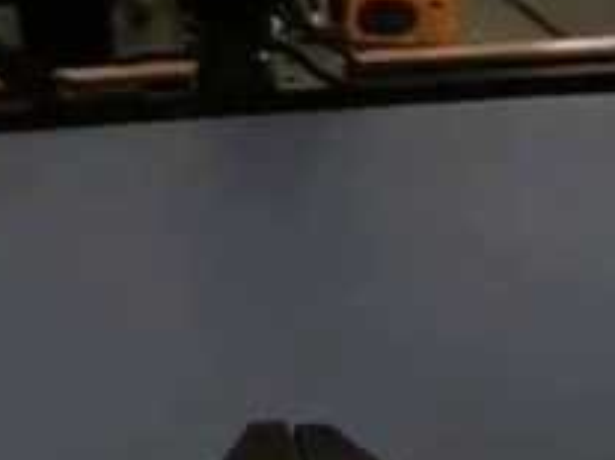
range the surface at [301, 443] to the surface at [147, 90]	678 millimetres.
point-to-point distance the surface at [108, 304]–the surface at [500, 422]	198 millimetres.
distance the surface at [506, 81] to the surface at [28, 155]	360 millimetres.
